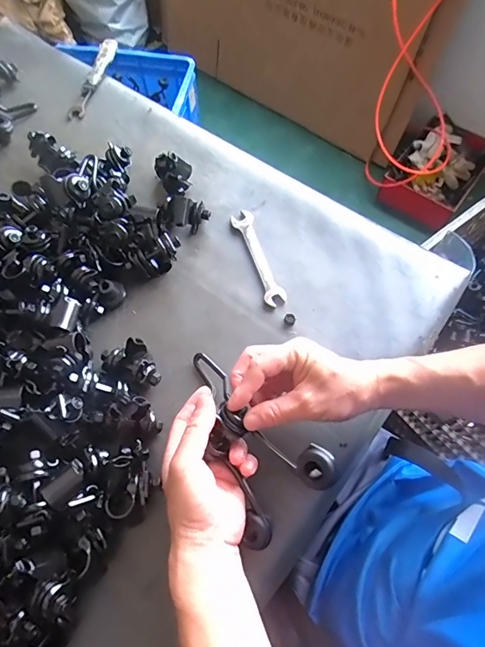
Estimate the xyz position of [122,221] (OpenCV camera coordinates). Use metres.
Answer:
(-0.140, -0.119, 0.465)

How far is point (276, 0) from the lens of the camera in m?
1.383

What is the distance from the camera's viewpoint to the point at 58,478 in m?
0.363

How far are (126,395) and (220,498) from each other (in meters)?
0.153

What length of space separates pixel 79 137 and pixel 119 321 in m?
0.321

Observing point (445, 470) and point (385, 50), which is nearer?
point (445, 470)

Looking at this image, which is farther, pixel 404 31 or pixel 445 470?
pixel 404 31

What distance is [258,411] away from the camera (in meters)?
0.353

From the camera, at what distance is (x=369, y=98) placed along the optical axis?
1422 mm

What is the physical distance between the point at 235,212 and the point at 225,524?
14.94 inches

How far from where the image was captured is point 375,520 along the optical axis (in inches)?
18.65

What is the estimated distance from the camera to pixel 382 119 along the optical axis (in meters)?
1.373

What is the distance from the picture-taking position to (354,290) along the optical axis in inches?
19.15

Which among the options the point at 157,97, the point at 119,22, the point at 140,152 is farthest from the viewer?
the point at 119,22

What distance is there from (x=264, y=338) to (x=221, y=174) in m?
0.255

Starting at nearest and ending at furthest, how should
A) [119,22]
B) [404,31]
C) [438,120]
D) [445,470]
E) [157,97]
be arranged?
1. [445,470]
2. [404,31]
3. [438,120]
4. [157,97]
5. [119,22]

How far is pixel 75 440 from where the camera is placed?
389 millimetres

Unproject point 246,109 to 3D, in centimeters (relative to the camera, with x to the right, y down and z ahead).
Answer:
(1.7, -89.6, 167.6)

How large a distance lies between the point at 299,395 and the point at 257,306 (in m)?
0.165

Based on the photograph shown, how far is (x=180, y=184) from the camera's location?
0.537 m

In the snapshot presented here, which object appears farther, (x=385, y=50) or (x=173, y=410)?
(x=385, y=50)

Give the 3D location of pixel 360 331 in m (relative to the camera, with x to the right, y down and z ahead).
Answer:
(0.138, 0.009, 0.467)

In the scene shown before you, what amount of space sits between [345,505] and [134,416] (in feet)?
0.933
